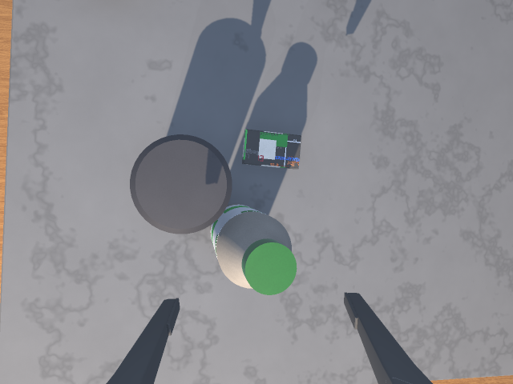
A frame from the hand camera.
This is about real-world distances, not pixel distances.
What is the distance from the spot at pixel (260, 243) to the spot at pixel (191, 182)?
6.3 centimetres.
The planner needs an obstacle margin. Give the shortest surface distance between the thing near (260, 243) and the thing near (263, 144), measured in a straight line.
4.2 centimetres.
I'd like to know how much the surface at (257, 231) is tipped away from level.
67 deg.
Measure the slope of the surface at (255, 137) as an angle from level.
0 deg.
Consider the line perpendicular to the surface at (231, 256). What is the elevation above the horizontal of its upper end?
23 deg.
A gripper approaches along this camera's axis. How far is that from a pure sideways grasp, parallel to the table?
79 deg.
